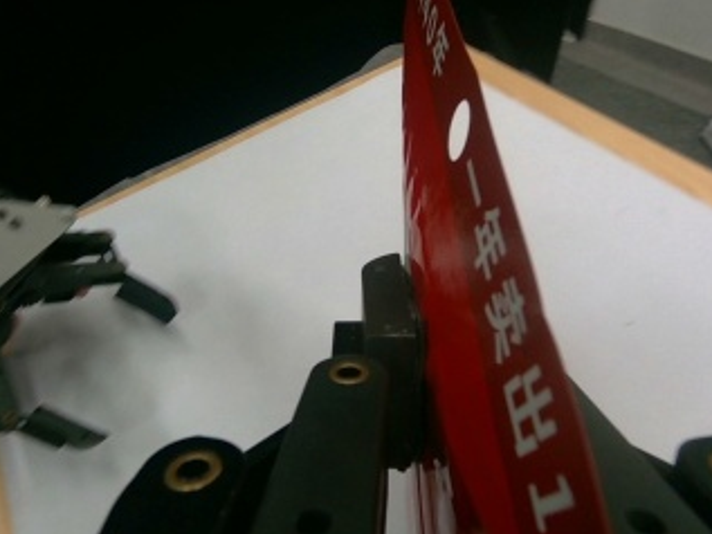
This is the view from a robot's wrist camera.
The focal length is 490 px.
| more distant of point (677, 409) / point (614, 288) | Point (614, 288) |
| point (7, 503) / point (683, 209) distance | 19.6 inches |
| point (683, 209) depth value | 14.4 inches |
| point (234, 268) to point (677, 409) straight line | 12.2 inches |
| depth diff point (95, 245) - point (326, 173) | -4.8 inches |
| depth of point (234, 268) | 15.1 inches |
